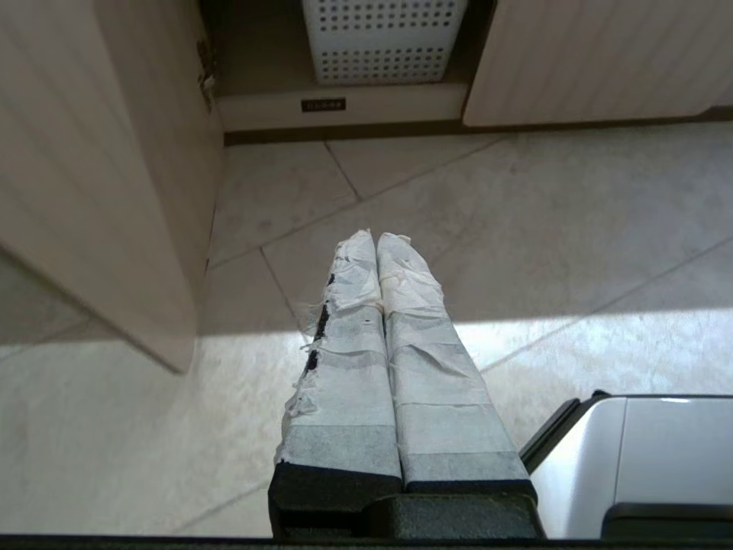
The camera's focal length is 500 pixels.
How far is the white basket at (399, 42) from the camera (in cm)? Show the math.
Actual span ≈ 21.9 cm
Edges: (310, 42), (453, 42)
Apparent span = 453 - 310 = 143 px
Distance = focal length * actual span / apparent span = 500 * 21.9 / 143 = 76.6 cm
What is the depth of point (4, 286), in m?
0.78
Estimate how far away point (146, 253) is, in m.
0.52
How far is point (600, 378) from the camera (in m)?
0.70
